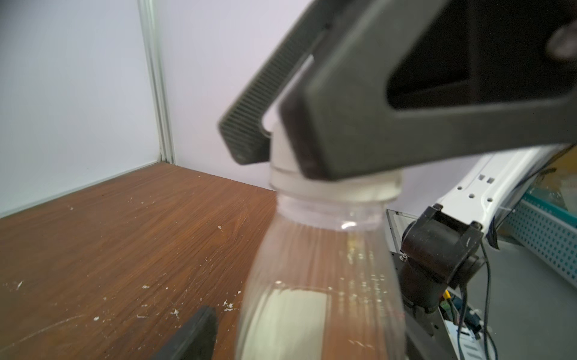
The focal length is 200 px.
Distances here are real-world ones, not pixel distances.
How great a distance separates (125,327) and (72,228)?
0.259m

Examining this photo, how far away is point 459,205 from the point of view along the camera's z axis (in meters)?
0.278

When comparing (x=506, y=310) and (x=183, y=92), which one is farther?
(x=183, y=92)

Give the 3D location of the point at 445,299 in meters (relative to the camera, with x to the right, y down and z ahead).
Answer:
(0.256, 0.158, 0.330)

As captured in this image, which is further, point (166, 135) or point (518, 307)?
point (166, 135)

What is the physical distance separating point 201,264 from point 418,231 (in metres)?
0.343

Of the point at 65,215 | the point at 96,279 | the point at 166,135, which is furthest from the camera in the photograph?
the point at 166,135

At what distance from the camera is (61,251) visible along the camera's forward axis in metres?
0.331

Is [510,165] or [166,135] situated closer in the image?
[510,165]

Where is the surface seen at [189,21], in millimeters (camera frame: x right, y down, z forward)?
(-267, -441, 544)

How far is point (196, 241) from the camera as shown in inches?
15.39

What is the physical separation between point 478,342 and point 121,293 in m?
0.517

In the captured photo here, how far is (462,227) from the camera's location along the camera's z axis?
0.872 ft

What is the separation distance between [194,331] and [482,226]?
33.2 centimetres

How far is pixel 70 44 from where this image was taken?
1.416ft

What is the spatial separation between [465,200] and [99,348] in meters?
0.485

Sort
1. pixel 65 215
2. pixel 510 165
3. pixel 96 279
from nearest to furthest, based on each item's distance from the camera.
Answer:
pixel 510 165 < pixel 96 279 < pixel 65 215

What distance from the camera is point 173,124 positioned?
681mm

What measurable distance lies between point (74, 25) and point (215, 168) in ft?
1.386

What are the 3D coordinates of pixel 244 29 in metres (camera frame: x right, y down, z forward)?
(-0.113, -0.401, 0.519)

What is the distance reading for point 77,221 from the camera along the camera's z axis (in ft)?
1.292

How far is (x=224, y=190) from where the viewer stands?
58.0 cm

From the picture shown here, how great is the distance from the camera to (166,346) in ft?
0.233
